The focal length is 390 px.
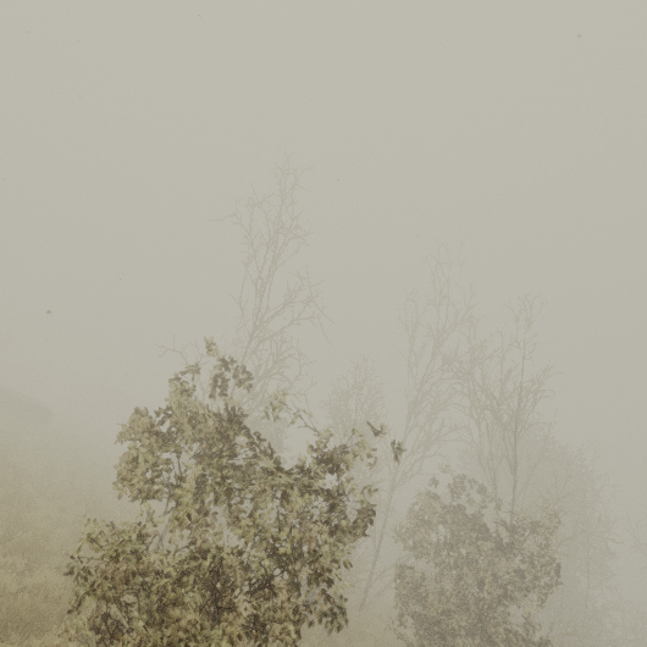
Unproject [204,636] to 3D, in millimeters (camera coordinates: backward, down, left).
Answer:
(-4957, 3841, 1459)

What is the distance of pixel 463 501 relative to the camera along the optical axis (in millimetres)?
26628

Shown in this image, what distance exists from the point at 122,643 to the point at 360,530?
2990 mm

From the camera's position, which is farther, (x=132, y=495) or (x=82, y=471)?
(x=82, y=471)

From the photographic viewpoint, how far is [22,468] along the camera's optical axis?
14.5 m

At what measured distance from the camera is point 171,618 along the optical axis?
4.40 meters

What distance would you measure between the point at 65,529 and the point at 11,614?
5.15 m

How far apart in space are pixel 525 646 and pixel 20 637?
419 inches

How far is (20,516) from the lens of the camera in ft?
32.1

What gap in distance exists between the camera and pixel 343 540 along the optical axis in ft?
17.9

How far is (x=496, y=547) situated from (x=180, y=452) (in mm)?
9313

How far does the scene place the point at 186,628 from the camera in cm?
453

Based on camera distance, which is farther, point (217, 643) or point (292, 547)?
point (292, 547)

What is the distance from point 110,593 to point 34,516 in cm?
695

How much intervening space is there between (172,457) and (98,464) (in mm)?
4047

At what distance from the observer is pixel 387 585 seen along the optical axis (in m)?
17.2

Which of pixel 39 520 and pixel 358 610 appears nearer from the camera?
pixel 39 520

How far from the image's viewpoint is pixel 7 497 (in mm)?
10448

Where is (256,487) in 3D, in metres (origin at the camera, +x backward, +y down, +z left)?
(-5.06, 2.08, 0.84)

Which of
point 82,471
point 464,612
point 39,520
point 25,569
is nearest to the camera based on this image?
point 25,569

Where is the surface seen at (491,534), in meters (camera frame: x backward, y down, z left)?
(-11.53, 6.08, -4.87)

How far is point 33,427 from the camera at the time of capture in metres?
24.5

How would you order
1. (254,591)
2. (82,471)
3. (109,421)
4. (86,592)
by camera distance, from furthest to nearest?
(109,421) → (82,471) → (254,591) → (86,592)
